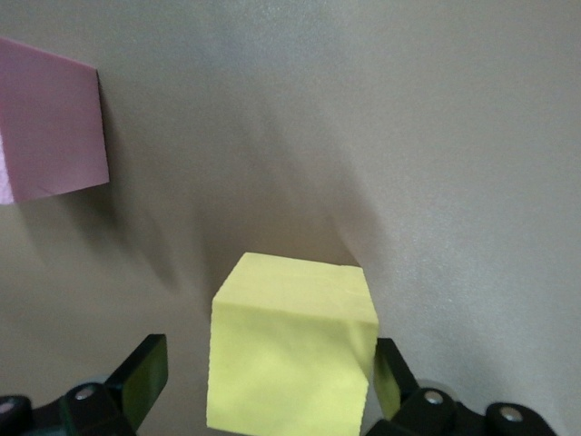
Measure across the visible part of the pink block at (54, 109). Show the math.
Real size ≈ 5.9 cm
Edges: (54, 55), (54, 193)
Size in pixels = 193 - 55 = 138 px
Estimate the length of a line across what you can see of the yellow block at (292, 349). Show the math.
Real size ≈ 6.3 cm
Edges: (210, 338), (372, 360)
Size in pixels = √((372 - 210)² + (360 - 338)²) = 163 px
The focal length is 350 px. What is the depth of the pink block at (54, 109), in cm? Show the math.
Depth = focal length × real size / size in pixels = 350 × 5.9 / 138 = 15.0 cm
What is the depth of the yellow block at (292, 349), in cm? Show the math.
Depth = focal length × real size / size in pixels = 350 × 6.3 / 163 = 13.5 cm
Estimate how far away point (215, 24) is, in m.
0.168
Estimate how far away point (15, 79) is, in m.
0.131
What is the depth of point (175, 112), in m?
0.179
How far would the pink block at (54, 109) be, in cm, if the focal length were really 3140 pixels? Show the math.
Depth = focal length × real size / size in pixels = 3140 × 5.9 / 138 = 134.2 cm
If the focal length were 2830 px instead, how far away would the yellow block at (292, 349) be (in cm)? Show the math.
Depth = focal length × real size / size in pixels = 2830 × 6.3 / 163 = 109.4 cm
